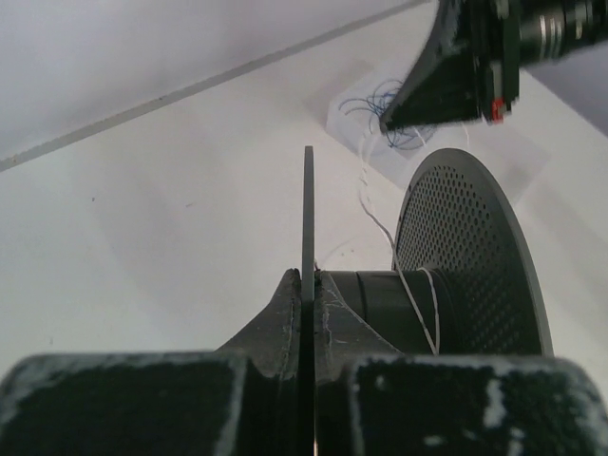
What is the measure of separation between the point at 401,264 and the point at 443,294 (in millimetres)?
57

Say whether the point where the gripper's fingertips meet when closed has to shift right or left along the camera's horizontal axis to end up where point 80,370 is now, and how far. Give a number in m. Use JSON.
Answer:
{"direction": "left", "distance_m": 0.020}

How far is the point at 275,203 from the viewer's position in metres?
0.56

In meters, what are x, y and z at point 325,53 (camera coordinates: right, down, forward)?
(0.038, -0.309, 0.723)

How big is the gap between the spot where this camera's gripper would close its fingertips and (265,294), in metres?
0.36

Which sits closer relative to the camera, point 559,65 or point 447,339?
point 447,339

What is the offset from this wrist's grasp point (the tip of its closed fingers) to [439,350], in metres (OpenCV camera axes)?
(0.050, 0.029, 0.006)

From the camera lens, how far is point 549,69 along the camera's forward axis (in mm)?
753

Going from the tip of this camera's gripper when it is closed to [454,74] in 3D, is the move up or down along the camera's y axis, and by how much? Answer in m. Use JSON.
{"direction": "up", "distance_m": 0.135}

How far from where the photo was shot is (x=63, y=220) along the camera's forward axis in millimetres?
525

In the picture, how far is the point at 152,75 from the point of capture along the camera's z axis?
614 millimetres

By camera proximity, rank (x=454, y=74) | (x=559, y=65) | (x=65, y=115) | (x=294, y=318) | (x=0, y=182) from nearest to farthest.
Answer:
(x=294, y=318)
(x=454, y=74)
(x=0, y=182)
(x=65, y=115)
(x=559, y=65)

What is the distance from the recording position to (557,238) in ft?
1.90

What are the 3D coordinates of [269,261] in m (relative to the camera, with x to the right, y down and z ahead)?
(-0.044, 0.043, 0.523)

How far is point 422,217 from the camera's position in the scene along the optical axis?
0.20 metres

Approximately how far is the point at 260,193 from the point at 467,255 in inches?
17.31

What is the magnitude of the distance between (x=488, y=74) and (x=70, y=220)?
0.50 meters

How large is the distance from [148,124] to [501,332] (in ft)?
1.96

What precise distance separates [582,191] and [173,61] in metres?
0.66

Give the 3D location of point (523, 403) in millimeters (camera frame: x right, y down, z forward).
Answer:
(17, 14, 31)

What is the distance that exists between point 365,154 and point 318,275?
498mm

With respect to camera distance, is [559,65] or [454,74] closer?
[454,74]

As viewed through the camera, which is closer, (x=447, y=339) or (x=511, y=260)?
(x=511, y=260)

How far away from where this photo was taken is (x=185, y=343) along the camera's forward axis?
1.531ft

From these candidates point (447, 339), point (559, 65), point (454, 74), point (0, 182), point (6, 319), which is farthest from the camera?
point (559, 65)

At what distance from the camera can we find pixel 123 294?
1.599ft

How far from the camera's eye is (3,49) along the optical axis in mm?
470
